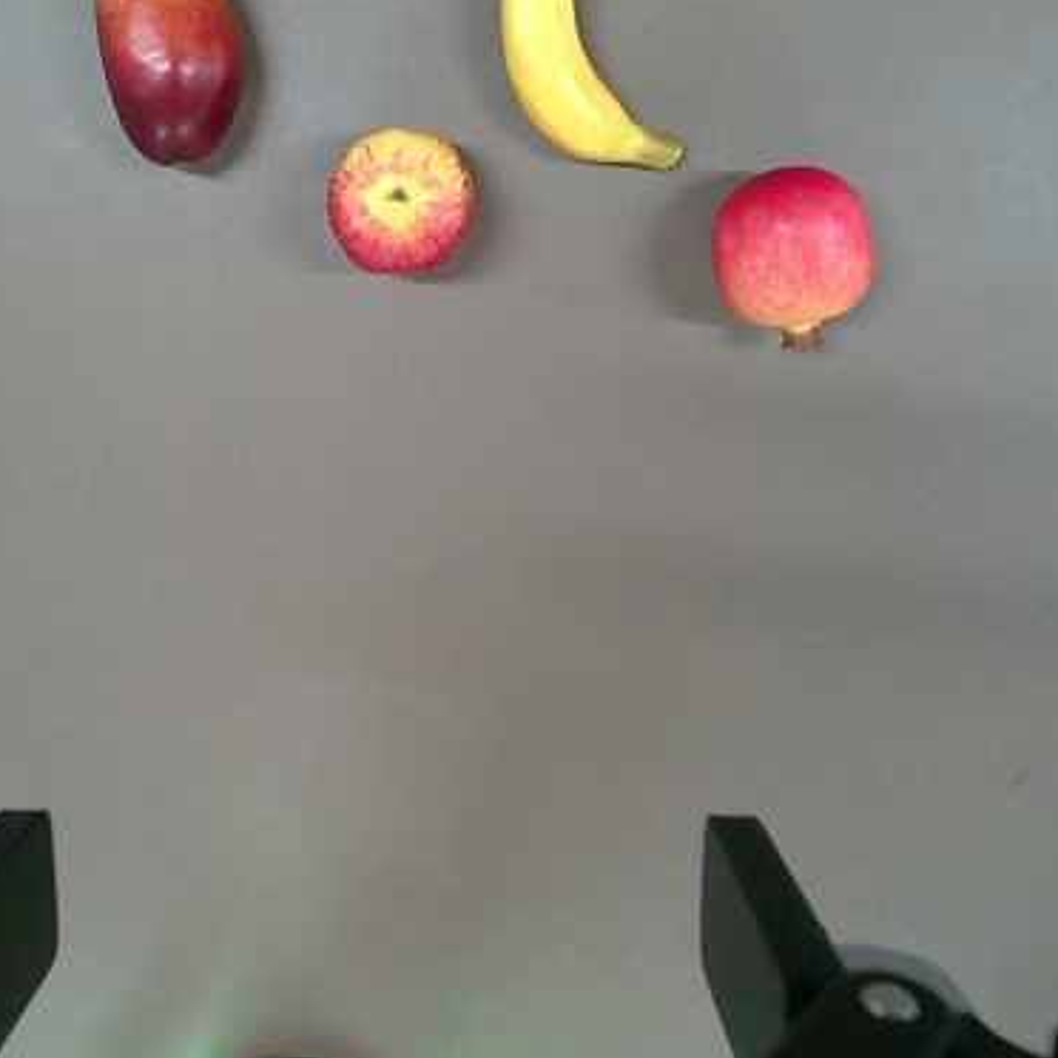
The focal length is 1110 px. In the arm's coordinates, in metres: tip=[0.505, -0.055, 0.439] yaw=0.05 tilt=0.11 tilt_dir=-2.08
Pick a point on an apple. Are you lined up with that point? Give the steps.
Apple: at (402, 189)
Where the gripper would land: (474, 423)
Offset right in the image ≈ -0.029 m
Offset up in the image ≈ 0.121 m
Image right, in the arm's axes = (cos(yaw), sin(yaw)) = (cos(0.05), sin(0.05)) = (0.999, 0.050)
Image up, in the arm's axes = (-sin(yaw), cos(yaw)) = (-0.050, 0.999)
Move = offset right × image right + offset up × image up = -0.029 × (0.999, 0.050) + 0.121 × (-0.050, 0.999) = (-0.035, 0.119) m
Target = tip + move = (0.505, -0.055) + (-0.035, 0.119) = (0.470, 0.064) m
Length of the move = √((-0.035)² + 0.119²) = 0.124 m
Lined up (within 0.02 m)? 0.124 ≥ 0.02, so no
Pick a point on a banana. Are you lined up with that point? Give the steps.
Banana: at (561, 89)
Where the gripper would land: (474, 423)
Offset right in the image ≈ 0.046 m
Offset up in the image ≈ 0.167 m
Image right, in the arm's axes = (cos(yaw), sin(yaw)) = (cos(0.05), sin(0.05)) = (0.999, 0.050)
Image up, in the arm's axes = (-sin(yaw), cos(yaw)) = (-0.050, 0.999)
Move = offset right × image right + offset up × image up = 0.046 × (0.999, 0.050) + 0.167 × (-0.050, 0.999) = (0.038, 0.169) m
Target = tip + move = (0.505, -0.055) + (0.038, 0.169) = (0.543, 0.114) m
Length of the move = √(0.038² + 0.169²) = 0.173 m
Lined up (within 0.02 m)? 0.173 ≥ 0.02, so no
